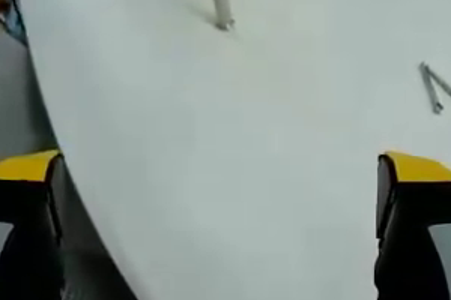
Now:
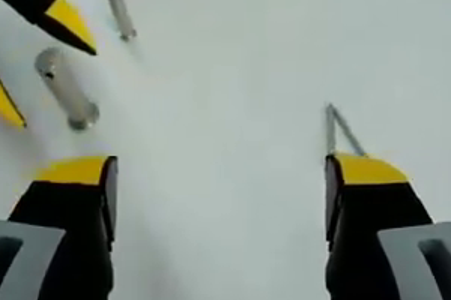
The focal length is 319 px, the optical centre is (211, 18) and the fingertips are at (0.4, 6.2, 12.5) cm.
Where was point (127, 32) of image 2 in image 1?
[225, 21]
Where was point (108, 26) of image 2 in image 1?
[201, 18]
